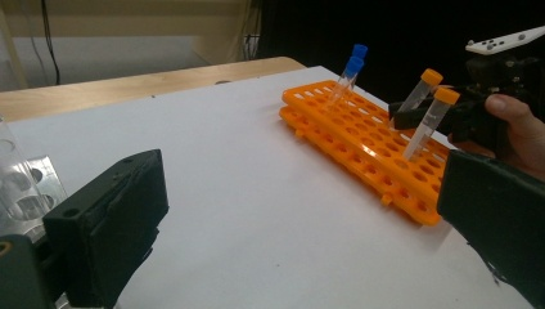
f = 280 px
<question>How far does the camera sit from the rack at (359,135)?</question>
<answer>13.2 inches</answer>
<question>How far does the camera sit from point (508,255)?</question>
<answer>2.7 inches</answer>
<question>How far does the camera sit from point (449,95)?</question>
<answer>10.9 inches</answer>
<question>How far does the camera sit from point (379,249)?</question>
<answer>10.7 inches</answer>
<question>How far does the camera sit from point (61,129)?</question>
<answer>11.6 inches</answer>
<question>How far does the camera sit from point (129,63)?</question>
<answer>72.2 inches</answer>
